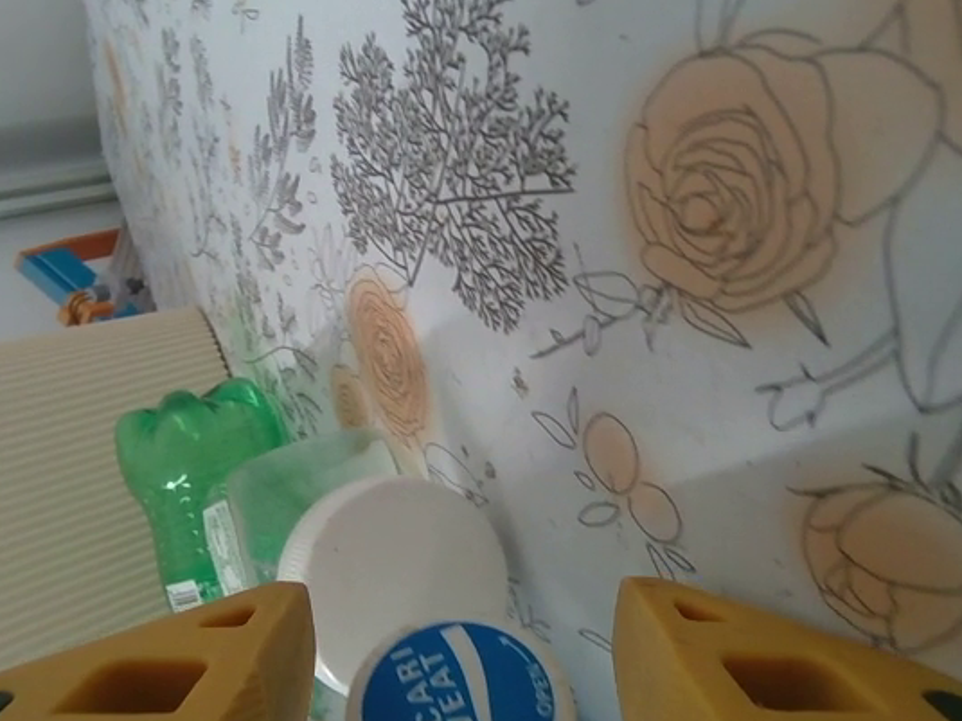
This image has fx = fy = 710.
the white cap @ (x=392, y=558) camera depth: 0.124 m.
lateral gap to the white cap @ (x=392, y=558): 0.012 m to the left.
